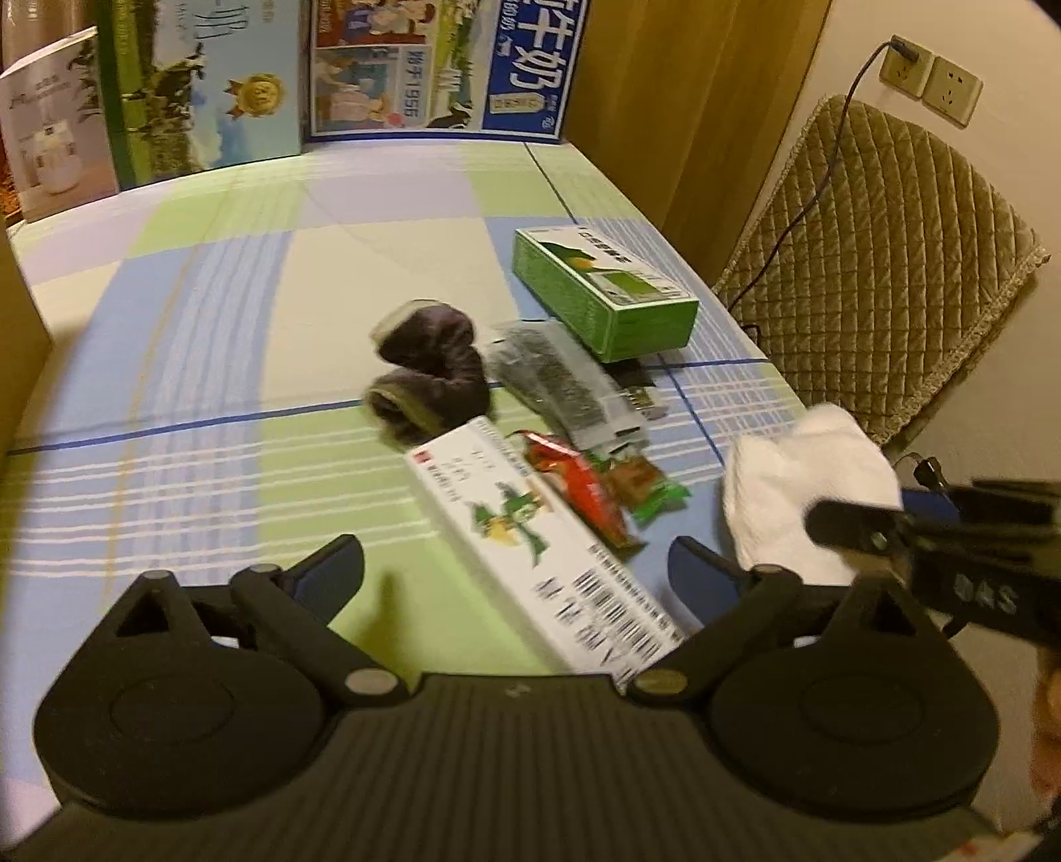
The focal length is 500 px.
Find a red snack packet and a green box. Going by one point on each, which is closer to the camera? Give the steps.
Red snack packet: at (584, 478), depth ≈ 18.9 cm
Green box: at (604, 292), depth ≈ 23.9 cm
Depths: 18.9 < 23.9
Closer: red snack packet
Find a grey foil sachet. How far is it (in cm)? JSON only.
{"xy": [564, 385], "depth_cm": 22.8}
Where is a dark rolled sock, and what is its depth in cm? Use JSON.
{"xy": [432, 378], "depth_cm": 20.5}
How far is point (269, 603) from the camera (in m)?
0.078
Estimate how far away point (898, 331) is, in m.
0.514
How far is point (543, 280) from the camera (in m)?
0.284
